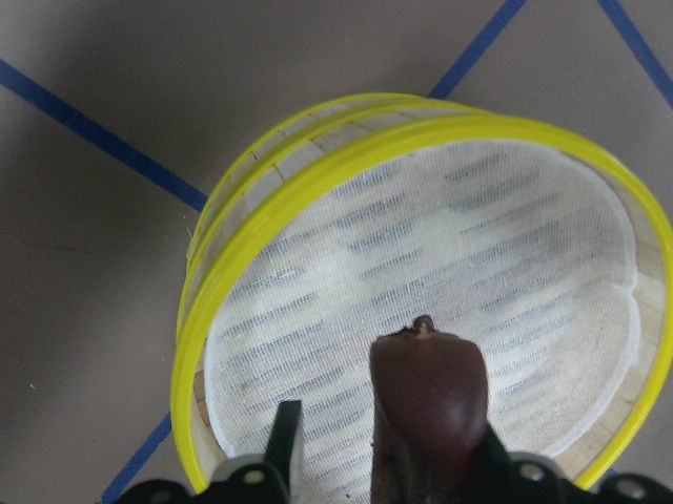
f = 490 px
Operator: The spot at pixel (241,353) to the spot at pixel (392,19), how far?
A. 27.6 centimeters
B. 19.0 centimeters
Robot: B
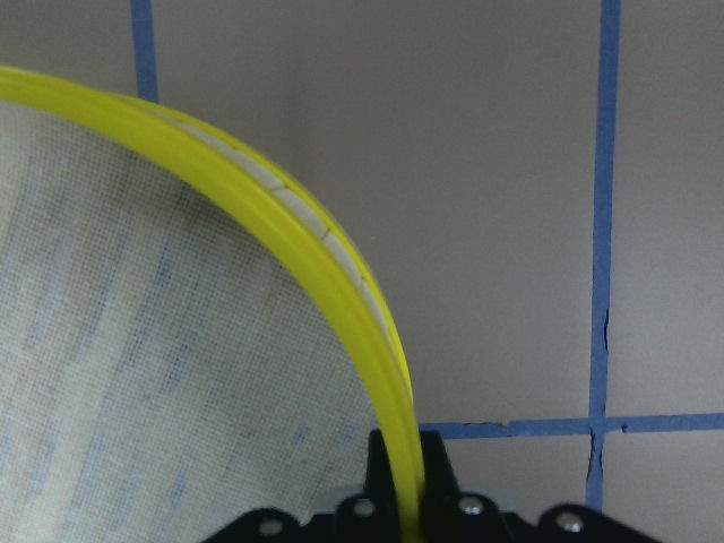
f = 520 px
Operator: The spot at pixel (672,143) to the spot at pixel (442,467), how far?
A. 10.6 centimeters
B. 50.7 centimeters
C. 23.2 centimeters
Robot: C
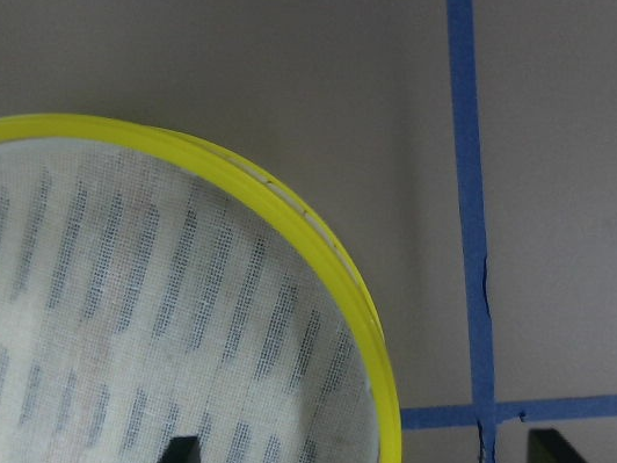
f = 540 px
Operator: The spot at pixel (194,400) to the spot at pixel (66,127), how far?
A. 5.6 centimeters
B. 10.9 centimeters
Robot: B
